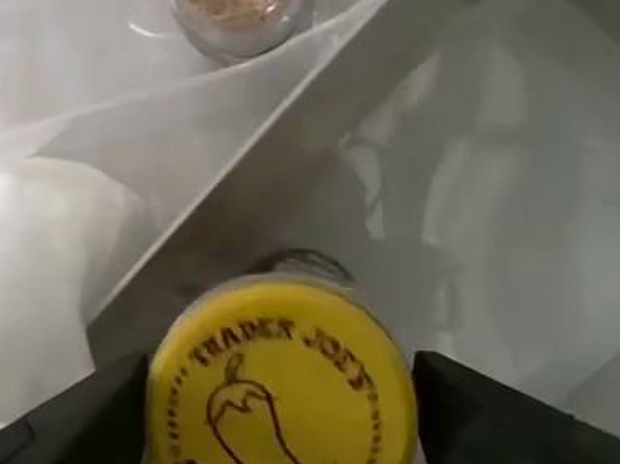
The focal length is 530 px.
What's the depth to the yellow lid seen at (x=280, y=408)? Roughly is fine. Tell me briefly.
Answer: Roughly 0.09 m.
